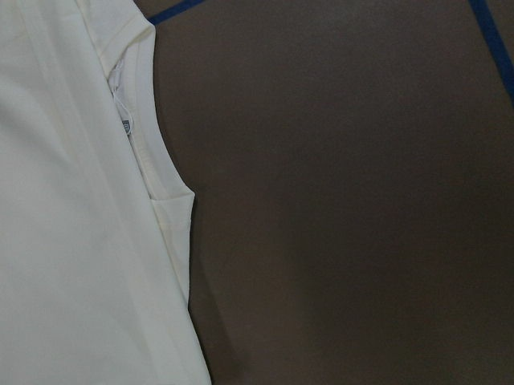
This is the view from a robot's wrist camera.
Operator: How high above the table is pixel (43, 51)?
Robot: Roughly 0.0 centimeters.
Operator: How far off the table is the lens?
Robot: Roughly 28.4 centimeters.
